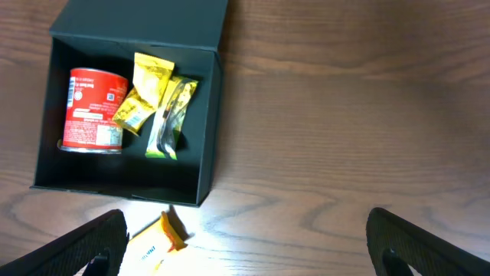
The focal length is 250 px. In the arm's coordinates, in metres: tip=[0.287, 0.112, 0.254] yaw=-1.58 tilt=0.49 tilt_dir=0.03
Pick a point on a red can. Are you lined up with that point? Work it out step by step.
Red can: at (97, 89)
Going straight down, the gripper lands at: (247, 172)
Gap right in the picture ~ -0.181 m
Gap up in the picture ~ 0.102 m
Picture right, in the arm's axes = (cos(yaw), sin(yaw)) = (cos(-1.58), sin(-1.58)) = (-0.009, -1.000)
Picture up, in the arm's axes = (-sin(yaw), cos(yaw)) = (1.000, -0.009)
Move = gap right * picture right + gap up * picture up = -0.181 * (-0.009, -1.000) + 0.102 * (1.000, -0.009) = (0.104, 0.180) m
Target = tip + move = (0.287, 0.112) + (0.104, 0.180) = (0.391, 0.292) m
Distance to move = sqrt(0.104**2 + 0.180**2) = 0.208 m
Lined up (within 0.02 m)? 0.208 >= 0.02, so no
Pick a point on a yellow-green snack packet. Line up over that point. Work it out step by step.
Yellow-green snack packet: at (154, 68)
Going straight down, the gripper lands at: (247, 172)
Gap right in the picture ~ -0.121 m
Gap up in the picture ~ 0.136 m
Picture right, in the arm's axes = (cos(yaw), sin(yaw)) = (cos(-1.58), sin(-1.58)) = (-0.009, -1.000)
Picture up, in the arm's axes = (-sin(yaw), cos(yaw)) = (1.000, -0.009)
Move = gap right * picture right + gap up * picture up = -0.121 * (-0.009, -1.000) + 0.136 * (1.000, -0.009) = (0.137, 0.120) m
Target = tip + move = (0.287, 0.112) + (0.137, 0.120) = (0.424, 0.232) m
Distance to move = sqrt(0.137**2 + 0.120**2) = 0.182 m
Already lined up (within 0.02 m)? 0.182 >= 0.02, so no
